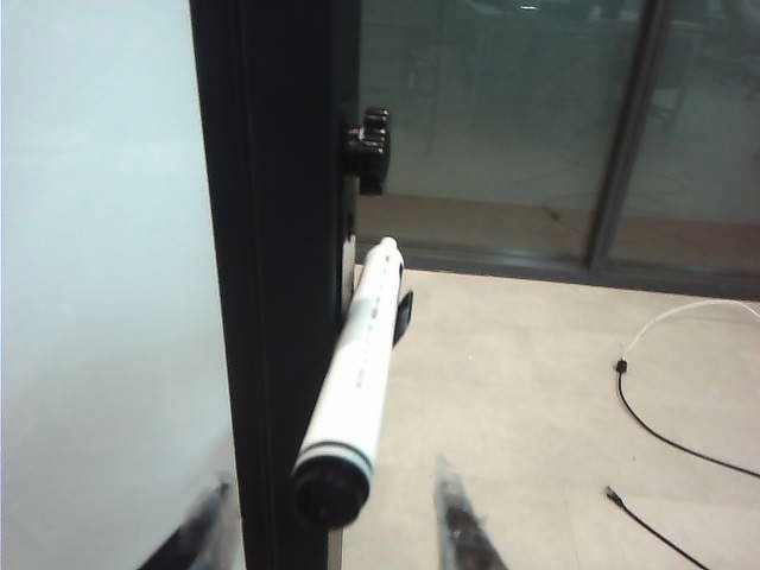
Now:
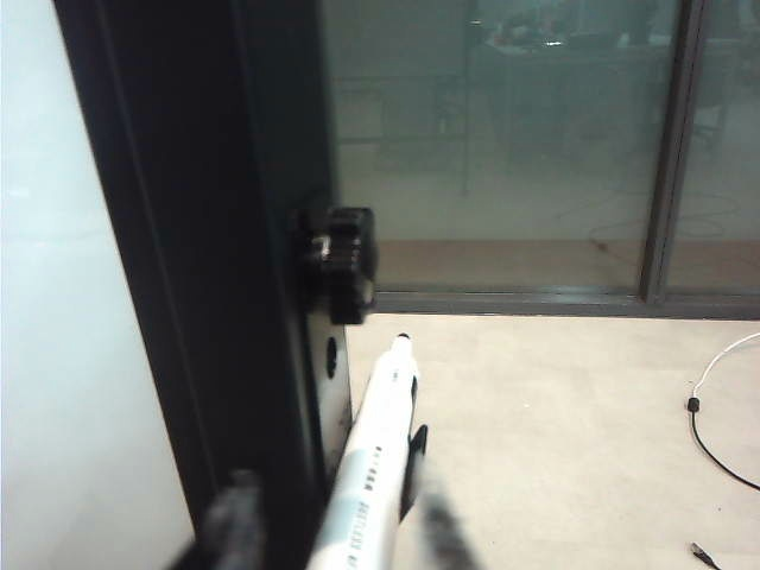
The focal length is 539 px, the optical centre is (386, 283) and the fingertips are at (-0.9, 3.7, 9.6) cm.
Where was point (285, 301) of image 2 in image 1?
[332, 169]
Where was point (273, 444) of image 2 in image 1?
[310, 279]
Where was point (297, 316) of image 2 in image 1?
[337, 185]
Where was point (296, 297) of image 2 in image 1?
[337, 171]
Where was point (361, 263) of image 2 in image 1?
[385, 148]
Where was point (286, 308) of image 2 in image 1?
[332, 175]
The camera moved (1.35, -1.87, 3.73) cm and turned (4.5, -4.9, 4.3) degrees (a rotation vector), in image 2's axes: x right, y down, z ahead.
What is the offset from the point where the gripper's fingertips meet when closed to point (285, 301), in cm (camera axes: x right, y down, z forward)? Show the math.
Same point in image 1: (332, 169)
Lens distortion: small
Without the rotation = (332, 169) rotated by (-4.5, 4.9, -4.3) degrees = (372, 216)
Shift in x = 372 - 285 = 87 px
Pixels from centre = 372 - 386 = -14 px
Depth = (focal length * move right - pixels from centre * move ahead) / shift = (539 * 1.35 - (-14) * 3.73) / 87 = (727.65 - (-52.22)) / 87 = 779.87 / 87 = 9.0 cm
Right of the camera = (x - centre x) * depth / focal length = (285 - 386) * 9.0 / 539 = -1.7 cm
Down from the camera = (y - centre y) * depth / focal length = (301 - 283) * 9.0 / 539 = 0.3 cm
Offset = (right, down, depth) - fingertips = (-1.7, 0.3, 9.0) - (-0.9, 3.7, 9.6) = (-0.8, -3.4, -0.6) cm
Between the fingers? no
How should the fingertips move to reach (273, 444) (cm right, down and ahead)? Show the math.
Same point in image 1: (310, 279)
Lens distortion: small
Without the rotation = (310, 279) rotated by (-4.5, 4.9, -4.3) degrees = (358, 325)
Shift in y = 325 - 444 = -119 px
Pixels from centre = 325 - 283 = 42 px
Depth = (focal length * move down - pixels from centre * move ahead) / shift = (539 * (-1.87) - 42 * 3.73) / (-119) = (-1007.93 - 156.66) / (-119) = -1164.59 / (-119) = 9.8 cm
Right of the camera = (x - centre x) * depth / focal length = (273 - 386) * 9.8 / 539 = -2.1 cm
Down from the camera = (y - centre y) * depth / focal length = (444 - 283) * 9.8 / 539 = 2.9 cm
Offset = (right, down, depth) - fingertips = (-2.1, 2.9, 9.8) - (-0.9, 3.7, 9.6) = (-1.2, -0.8, 0.2) cm
Between the fingers? maybe
